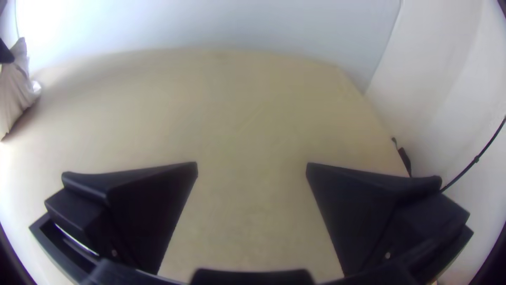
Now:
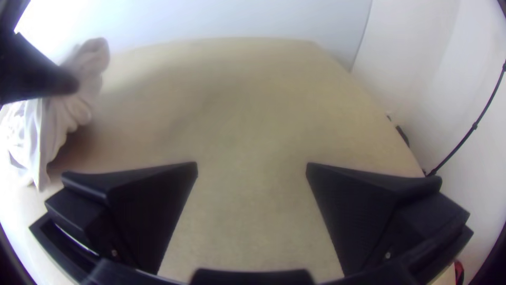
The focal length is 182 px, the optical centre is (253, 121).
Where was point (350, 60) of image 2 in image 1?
[364, 83]
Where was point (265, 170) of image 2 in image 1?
[288, 206]
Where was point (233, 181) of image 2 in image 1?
[259, 215]
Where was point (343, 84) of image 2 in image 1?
[361, 117]
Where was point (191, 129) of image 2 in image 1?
[217, 157]
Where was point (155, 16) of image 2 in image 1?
[177, 19]
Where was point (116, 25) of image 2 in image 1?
[135, 23]
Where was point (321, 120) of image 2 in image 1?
[339, 157]
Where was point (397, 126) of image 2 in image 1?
[400, 148]
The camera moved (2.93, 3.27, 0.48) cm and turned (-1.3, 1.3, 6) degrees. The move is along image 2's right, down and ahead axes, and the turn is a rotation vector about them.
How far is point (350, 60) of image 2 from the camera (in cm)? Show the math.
Same point in image 1: (364, 83)
Lens distortion: too large to triangulate
Depth ≈ 66.2 cm
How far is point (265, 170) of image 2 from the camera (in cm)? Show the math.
Same point in image 1: (288, 206)
Lens distortion: too large to triangulate
Depth ≈ 16.9 cm
